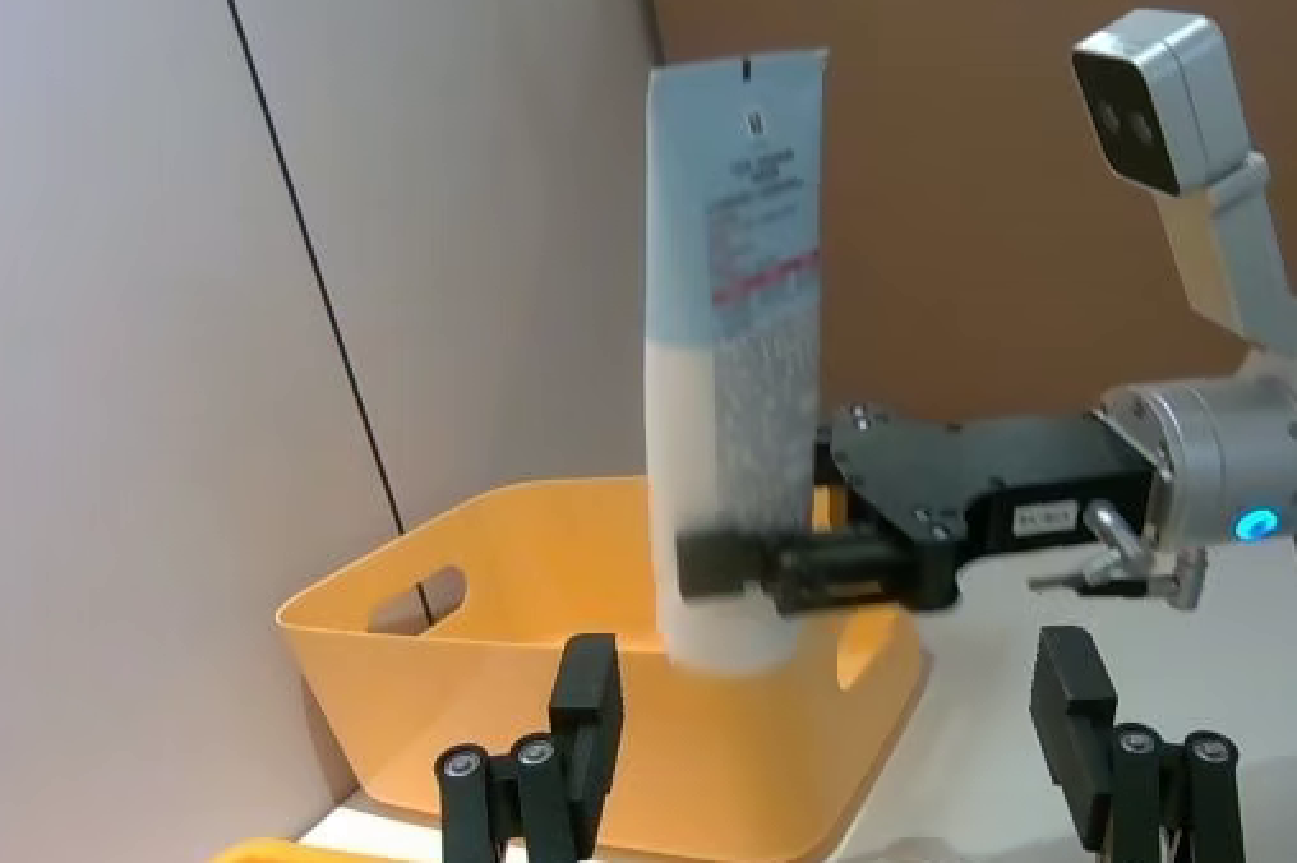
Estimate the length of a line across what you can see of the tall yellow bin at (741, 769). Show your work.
True span: about 32.2 cm
Edge pixels: (292, 599), (904, 716)
Span in the image = sqrt((904 - 292)^2 + (716 - 599)^2) = 623 px
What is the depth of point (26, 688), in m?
0.408
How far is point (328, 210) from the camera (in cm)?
56.5
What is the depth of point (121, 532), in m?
0.446
